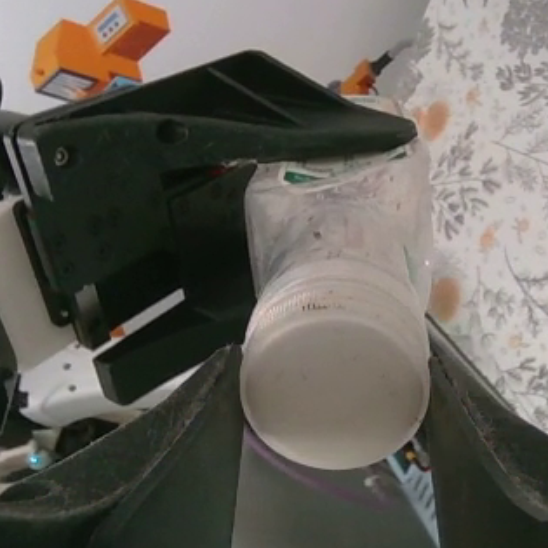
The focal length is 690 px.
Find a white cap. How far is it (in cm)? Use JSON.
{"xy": [334, 373], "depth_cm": 13.3}
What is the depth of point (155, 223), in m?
0.255
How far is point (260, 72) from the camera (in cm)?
25.4
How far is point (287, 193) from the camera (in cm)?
20.3
